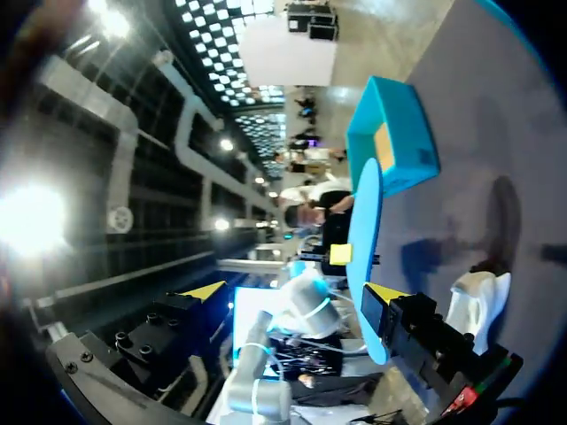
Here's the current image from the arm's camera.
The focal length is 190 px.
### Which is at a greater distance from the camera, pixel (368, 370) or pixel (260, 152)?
Pixel (260, 152).

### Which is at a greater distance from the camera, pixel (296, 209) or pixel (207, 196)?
Pixel (207, 196).

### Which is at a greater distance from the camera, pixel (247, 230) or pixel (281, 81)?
Pixel (247, 230).

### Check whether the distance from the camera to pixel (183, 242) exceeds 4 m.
Yep.

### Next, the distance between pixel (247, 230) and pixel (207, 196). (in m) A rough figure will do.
2.3 m.

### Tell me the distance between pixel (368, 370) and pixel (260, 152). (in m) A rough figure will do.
8.6 m.

